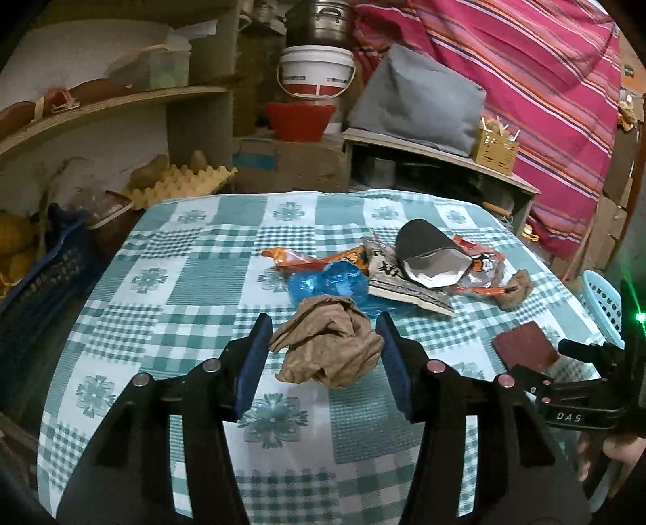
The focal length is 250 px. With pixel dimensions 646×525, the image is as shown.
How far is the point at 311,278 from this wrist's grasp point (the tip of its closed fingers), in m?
0.082

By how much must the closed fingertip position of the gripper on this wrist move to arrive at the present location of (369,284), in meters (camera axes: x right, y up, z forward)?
(0.041, 0.011, 0.085)

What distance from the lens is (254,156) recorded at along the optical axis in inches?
27.79

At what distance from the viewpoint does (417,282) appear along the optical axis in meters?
0.225

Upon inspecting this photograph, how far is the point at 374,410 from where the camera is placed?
15.6 centimetres

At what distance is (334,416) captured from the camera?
0.496 ft

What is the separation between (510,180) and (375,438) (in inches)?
35.53

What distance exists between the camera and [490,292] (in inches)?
9.40

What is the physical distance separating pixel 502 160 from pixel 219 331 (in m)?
0.961

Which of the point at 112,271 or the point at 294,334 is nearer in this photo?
the point at 294,334

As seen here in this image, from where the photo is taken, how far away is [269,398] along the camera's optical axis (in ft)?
0.519

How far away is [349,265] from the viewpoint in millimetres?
210

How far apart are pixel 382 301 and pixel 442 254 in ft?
0.247

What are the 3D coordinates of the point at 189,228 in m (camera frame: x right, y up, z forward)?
(-0.197, 0.043, 0.330)

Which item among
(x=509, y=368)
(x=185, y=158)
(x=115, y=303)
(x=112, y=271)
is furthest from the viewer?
(x=185, y=158)

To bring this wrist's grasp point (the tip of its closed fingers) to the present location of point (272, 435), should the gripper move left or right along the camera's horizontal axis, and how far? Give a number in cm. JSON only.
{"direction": "left", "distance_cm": 3.4}

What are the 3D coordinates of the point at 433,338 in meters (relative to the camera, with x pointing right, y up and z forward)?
(0.106, -0.077, 0.213)

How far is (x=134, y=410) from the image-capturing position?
0.146 ft

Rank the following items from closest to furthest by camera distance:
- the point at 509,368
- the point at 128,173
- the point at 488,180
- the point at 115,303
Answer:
1. the point at 509,368
2. the point at 115,303
3. the point at 128,173
4. the point at 488,180

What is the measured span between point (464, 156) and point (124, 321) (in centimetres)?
101.3

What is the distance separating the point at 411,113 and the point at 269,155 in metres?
0.519

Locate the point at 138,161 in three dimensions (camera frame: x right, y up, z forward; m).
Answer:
(-0.568, 0.297, 0.572)

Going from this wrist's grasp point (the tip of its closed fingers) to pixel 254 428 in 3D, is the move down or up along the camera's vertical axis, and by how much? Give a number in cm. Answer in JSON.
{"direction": "down", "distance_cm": 8.3}

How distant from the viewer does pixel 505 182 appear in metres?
0.759

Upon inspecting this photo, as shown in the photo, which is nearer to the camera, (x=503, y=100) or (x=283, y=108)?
(x=283, y=108)

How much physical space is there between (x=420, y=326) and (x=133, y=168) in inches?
32.32
